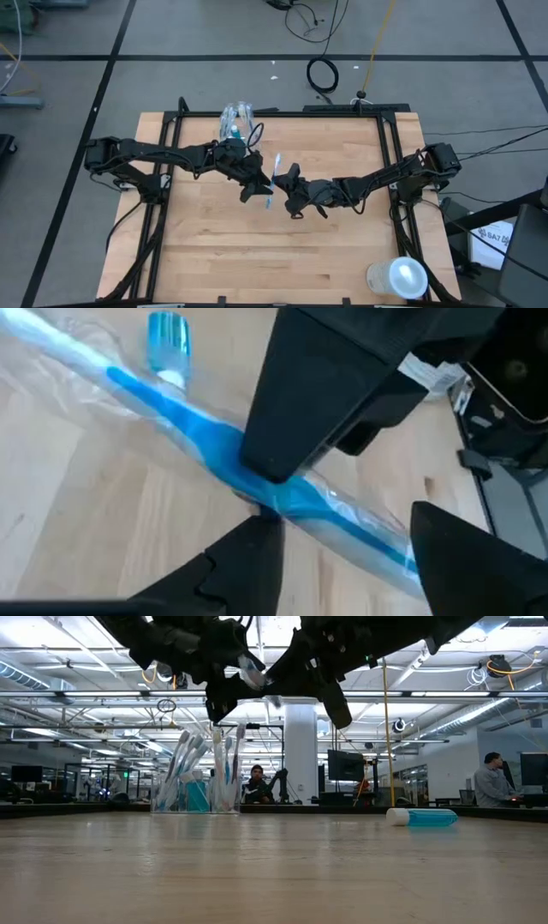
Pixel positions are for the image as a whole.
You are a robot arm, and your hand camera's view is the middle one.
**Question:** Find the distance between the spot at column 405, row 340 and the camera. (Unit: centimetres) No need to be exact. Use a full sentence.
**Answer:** Looking through the camera, the spot at column 405, row 340 is about 9cm away.

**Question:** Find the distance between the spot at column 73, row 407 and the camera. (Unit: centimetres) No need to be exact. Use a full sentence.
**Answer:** Looking through the camera, the spot at column 73, row 407 is about 29cm away.

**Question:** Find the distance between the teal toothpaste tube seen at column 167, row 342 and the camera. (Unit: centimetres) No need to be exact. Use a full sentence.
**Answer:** Looking through the camera, the teal toothpaste tube seen at column 167, row 342 is about 34cm away.

